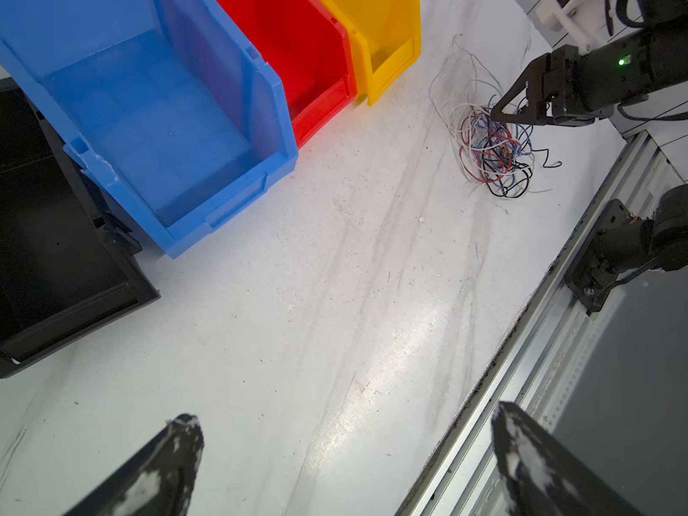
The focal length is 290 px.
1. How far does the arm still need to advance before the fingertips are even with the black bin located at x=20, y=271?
around 16.0 cm
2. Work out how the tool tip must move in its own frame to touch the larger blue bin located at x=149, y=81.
left by 19.5 cm, then up by 10.7 cm, then forward by 30.0 cm
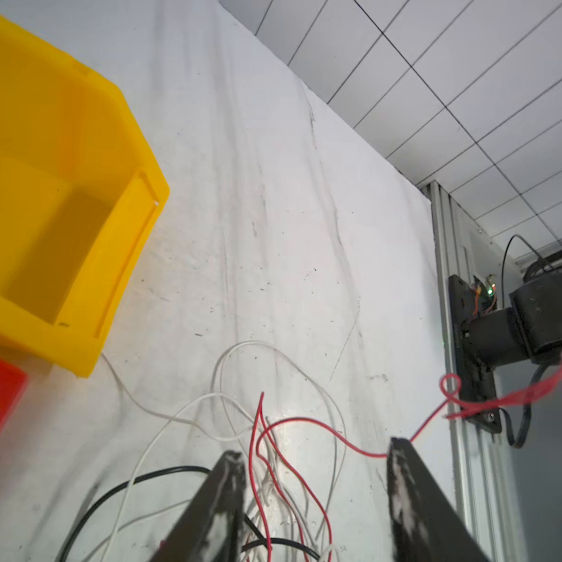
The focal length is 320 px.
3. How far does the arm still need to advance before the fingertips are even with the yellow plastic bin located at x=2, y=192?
around 11.4 cm
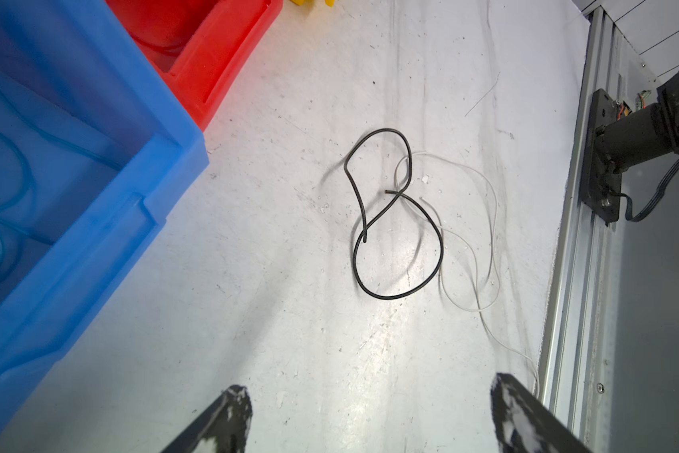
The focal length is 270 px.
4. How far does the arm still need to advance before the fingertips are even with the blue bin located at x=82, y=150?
around 9.1 cm
